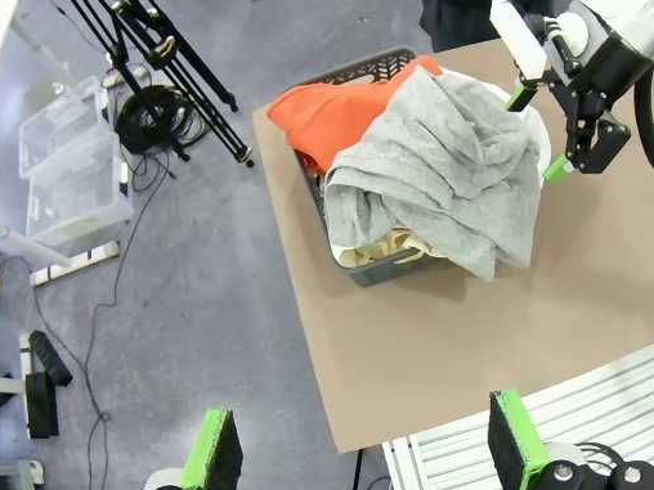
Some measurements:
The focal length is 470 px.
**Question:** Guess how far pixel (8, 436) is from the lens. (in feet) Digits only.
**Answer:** 5.4

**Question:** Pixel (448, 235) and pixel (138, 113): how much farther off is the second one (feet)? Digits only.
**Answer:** 4.9

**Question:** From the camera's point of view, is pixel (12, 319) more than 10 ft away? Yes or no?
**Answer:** No.

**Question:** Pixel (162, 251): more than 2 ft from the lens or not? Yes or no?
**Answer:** Yes.

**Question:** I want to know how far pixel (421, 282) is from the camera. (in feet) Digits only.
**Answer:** 2.2

